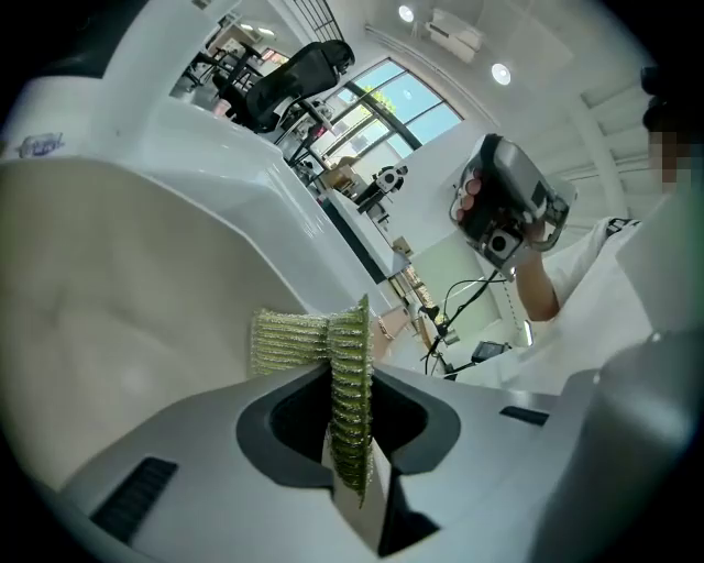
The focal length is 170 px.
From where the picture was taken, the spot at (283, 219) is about 19.5 cm away.
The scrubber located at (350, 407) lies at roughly 8.1 cm from the camera.
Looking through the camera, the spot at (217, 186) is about 12.5 cm away.
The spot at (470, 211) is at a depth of 14.2 cm.
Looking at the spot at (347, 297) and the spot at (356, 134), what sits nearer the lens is the spot at (347, 297).
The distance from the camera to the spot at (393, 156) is 376.1 cm.
